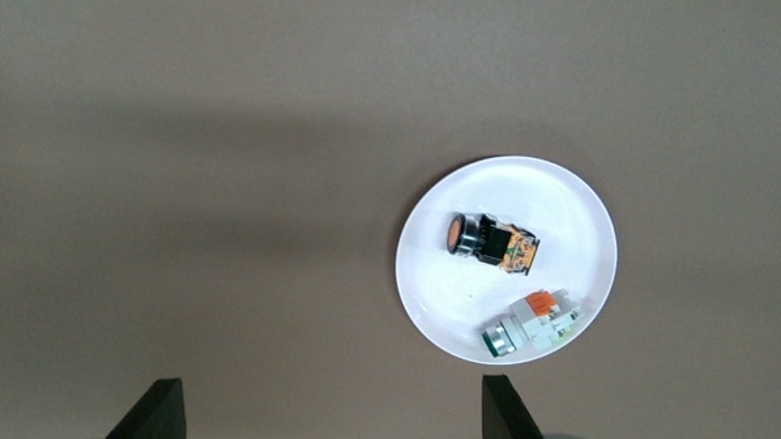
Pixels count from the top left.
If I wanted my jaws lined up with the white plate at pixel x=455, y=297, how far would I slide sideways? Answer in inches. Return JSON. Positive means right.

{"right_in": 3.6}

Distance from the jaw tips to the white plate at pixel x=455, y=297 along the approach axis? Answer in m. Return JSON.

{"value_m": 0.274}

